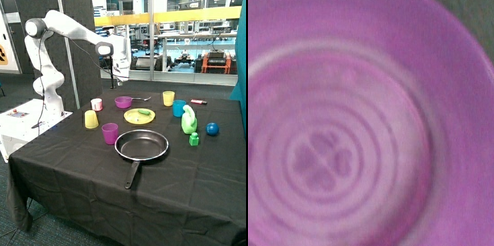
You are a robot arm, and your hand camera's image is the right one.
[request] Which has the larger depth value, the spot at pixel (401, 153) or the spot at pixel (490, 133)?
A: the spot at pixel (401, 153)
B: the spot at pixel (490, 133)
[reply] A
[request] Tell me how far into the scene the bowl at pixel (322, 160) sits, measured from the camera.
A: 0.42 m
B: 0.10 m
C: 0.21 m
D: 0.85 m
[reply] C
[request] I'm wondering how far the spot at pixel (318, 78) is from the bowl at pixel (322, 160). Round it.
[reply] 0.03 m
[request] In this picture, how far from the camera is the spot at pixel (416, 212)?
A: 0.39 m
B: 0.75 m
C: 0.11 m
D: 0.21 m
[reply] D
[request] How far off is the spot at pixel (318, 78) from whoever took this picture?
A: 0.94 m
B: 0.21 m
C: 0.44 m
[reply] B
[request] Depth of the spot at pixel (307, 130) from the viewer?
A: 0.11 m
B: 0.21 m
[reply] B
